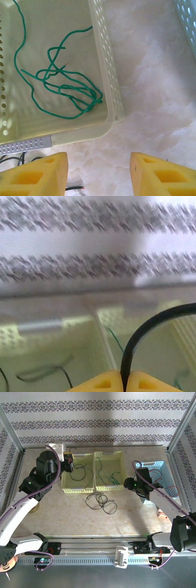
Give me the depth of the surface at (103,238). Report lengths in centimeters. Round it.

The depth of the surface at (103,238) is 60 cm.

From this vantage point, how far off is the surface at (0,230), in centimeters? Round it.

The surface at (0,230) is at a depth of 53 cm.

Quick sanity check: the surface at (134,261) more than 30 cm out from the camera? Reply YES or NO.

YES.

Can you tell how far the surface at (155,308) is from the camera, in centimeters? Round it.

The distance between the camera and the surface at (155,308) comes out to 57 cm.

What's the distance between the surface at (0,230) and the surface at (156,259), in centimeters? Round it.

The surface at (0,230) and the surface at (156,259) are 37 cm apart.

